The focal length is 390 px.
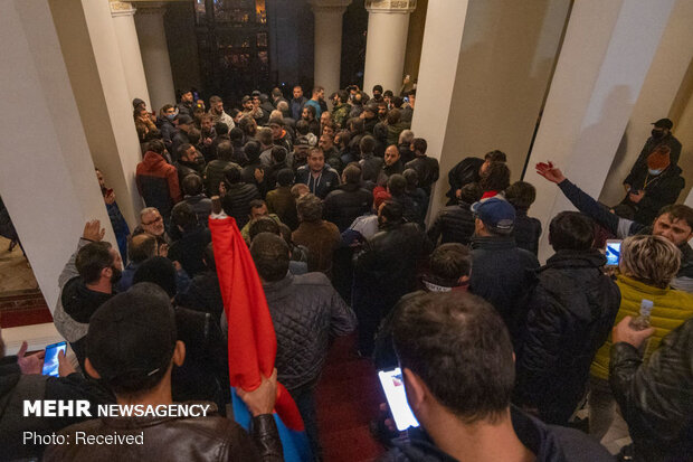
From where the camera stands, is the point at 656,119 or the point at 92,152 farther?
the point at 656,119

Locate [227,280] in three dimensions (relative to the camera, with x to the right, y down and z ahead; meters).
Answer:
(-0.49, 0.20, 1.62)

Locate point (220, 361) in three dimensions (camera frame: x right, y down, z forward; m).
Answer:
(-0.66, 0.68, 2.05)

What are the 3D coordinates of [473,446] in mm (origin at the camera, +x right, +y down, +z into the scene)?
(333, 566, 1029)

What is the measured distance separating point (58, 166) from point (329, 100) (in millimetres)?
9247

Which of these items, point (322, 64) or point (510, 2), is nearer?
point (510, 2)

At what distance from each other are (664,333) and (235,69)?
50.8 feet

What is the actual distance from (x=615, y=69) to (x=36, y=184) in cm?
475

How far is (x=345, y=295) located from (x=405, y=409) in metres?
2.15

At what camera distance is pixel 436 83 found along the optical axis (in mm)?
5137

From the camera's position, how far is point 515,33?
16.2 ft

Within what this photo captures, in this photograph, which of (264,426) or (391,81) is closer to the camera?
(264,426)

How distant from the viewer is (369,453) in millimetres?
2775

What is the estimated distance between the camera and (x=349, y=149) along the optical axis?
18.8 feet

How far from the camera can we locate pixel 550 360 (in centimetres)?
235

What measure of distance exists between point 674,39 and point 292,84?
12.9 meters

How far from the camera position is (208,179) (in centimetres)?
457

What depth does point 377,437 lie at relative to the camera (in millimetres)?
2865

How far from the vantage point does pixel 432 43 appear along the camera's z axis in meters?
5.17

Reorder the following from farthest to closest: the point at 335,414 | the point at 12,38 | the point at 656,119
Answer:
1. the point at 656,119
2. the point at 335,414
3. the point at 12,38

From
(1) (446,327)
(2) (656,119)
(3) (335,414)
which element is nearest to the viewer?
(1) (446,327)

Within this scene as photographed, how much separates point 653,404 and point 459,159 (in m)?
4.02

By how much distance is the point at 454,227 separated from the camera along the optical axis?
12.0 ft
